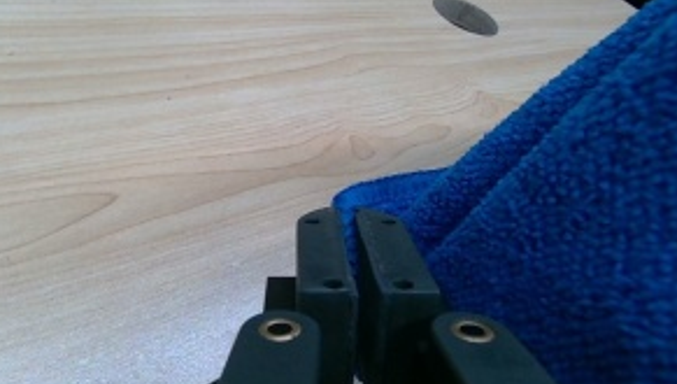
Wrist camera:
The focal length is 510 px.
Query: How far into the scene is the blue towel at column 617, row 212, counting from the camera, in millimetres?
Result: about 100 mm
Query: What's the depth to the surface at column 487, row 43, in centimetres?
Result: about 34.6 cm
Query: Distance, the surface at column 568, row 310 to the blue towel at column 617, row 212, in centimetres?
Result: about 2.5 cm
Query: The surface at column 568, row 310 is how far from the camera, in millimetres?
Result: about 87 mm
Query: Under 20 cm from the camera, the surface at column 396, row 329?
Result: yes
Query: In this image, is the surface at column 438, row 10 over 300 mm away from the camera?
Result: yes
